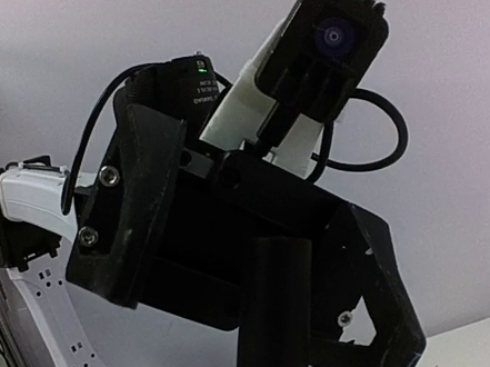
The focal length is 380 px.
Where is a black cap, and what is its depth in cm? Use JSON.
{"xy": [273, 334], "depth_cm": 7.4}
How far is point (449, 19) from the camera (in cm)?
55.7
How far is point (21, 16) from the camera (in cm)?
48.8
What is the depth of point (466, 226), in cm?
67.0
